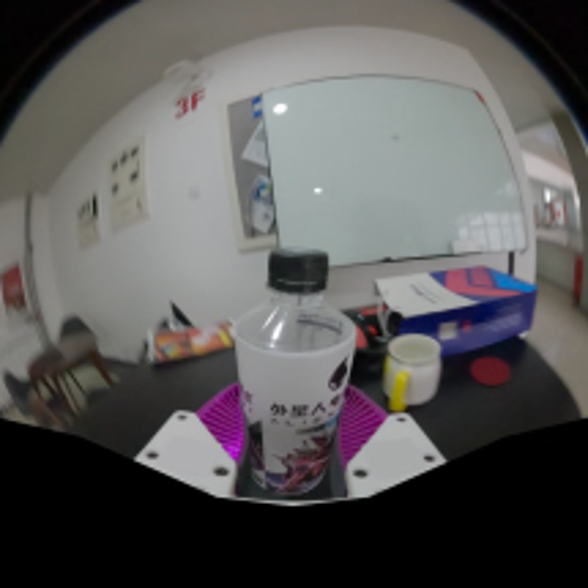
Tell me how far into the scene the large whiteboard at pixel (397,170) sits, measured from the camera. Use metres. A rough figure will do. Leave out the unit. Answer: 0.78
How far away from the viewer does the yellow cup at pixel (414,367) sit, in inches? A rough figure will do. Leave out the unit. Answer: 11
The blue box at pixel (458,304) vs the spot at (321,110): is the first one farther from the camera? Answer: no
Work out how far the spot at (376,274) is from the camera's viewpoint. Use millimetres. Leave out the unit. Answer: 1290
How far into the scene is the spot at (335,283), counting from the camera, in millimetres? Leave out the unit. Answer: 1350
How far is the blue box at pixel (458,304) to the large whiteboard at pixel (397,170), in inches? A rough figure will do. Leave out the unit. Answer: 25
